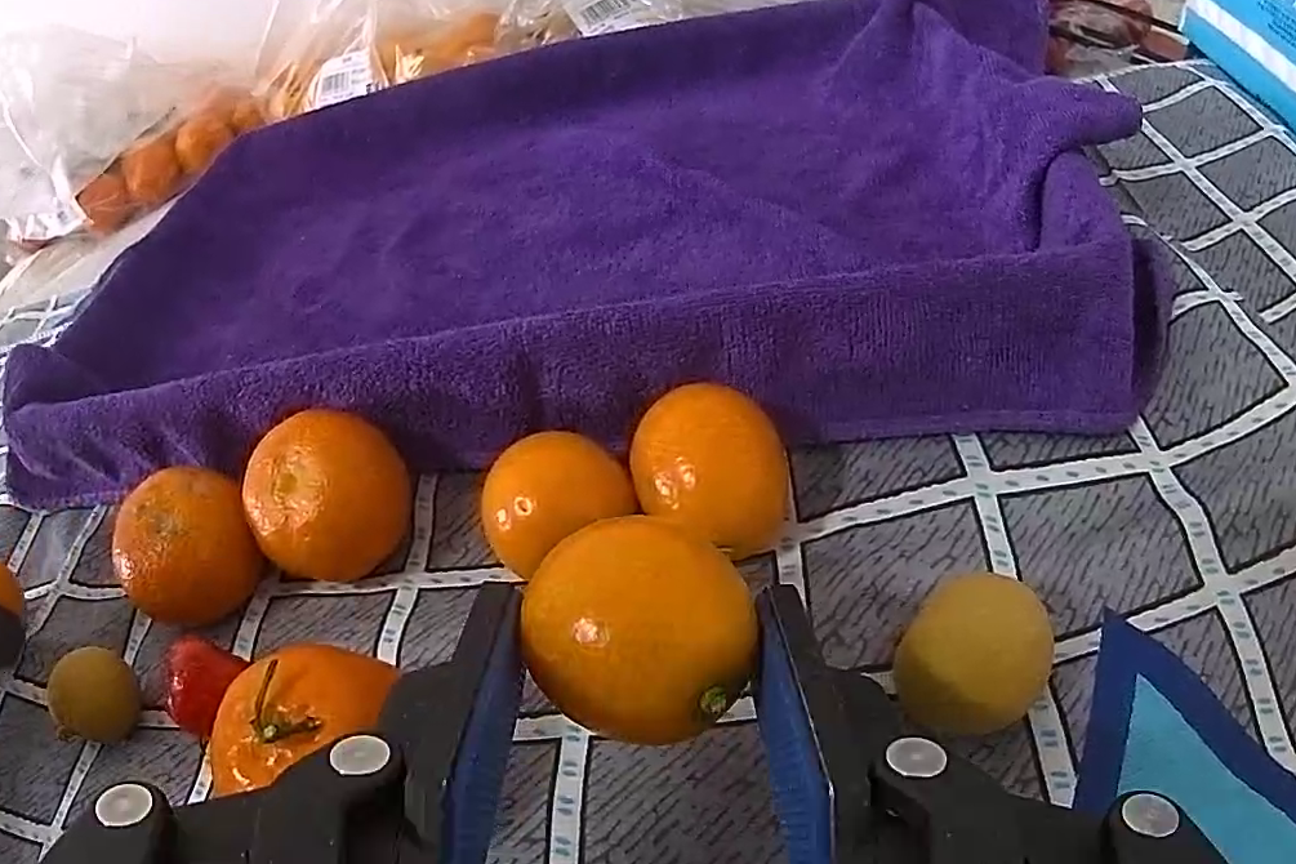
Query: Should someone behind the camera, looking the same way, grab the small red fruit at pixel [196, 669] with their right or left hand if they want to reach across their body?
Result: right
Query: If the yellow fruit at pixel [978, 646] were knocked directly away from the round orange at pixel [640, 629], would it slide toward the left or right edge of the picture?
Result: right
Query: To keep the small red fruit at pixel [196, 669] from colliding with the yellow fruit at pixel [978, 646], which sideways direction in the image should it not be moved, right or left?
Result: right
